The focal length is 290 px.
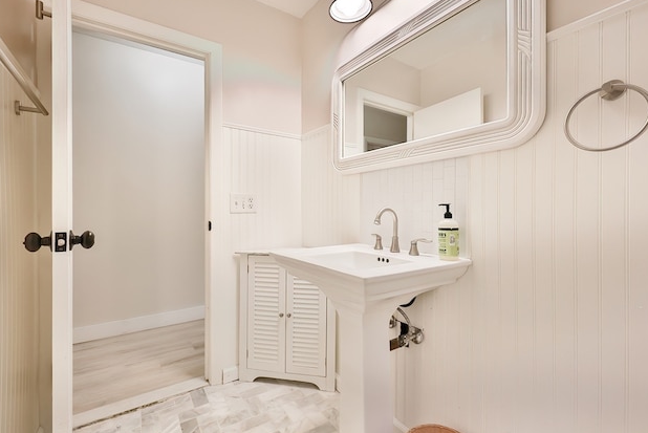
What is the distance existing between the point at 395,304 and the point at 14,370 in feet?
4.65

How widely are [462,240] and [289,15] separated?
2.06 metres

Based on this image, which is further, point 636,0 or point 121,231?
point 121,231

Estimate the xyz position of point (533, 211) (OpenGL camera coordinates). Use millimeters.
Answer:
(682, 17, -925)

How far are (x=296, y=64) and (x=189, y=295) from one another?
7.82 feet

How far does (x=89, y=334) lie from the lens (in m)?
2.42

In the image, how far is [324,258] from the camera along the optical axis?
1365mm

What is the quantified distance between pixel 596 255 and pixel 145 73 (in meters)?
3.35

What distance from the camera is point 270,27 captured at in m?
2.07

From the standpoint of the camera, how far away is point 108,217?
251 cm

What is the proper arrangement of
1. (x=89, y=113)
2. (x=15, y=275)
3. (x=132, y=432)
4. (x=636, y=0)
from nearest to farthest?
(x=636, y=0), (x=15, y=275), (x=132, y=432), (x=89, y=113)

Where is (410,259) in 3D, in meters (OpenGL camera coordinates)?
(0.35, -0.18, -1.17)

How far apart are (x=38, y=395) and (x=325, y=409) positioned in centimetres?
142

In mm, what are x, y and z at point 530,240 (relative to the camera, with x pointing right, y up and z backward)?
(677, -79, -933)

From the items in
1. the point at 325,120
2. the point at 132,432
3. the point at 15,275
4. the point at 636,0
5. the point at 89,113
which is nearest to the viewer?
the point at 636,0

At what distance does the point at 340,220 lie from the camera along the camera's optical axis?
5.87 feet

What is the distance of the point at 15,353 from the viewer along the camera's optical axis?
3.52 feet

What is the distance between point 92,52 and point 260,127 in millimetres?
1721

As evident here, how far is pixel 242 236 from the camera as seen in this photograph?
1.97 metres

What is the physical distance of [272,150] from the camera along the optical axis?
2074 mm

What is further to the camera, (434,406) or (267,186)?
(267,186)

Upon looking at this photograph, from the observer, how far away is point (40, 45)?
1412mm

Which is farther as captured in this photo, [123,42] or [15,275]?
[123,42]
